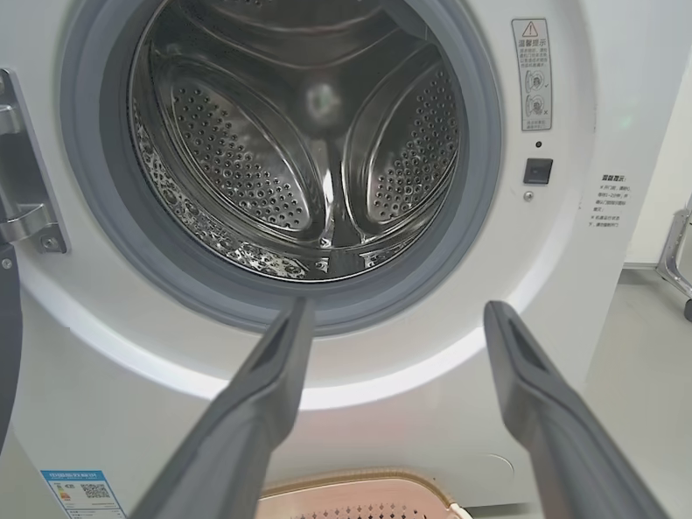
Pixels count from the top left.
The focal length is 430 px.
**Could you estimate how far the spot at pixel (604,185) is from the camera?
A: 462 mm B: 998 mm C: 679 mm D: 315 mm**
D

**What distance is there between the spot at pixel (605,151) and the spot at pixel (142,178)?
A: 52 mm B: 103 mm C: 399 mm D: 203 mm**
C

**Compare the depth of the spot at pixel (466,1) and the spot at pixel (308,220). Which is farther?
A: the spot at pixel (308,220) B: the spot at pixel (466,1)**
A

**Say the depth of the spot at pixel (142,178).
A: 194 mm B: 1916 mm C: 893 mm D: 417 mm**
D

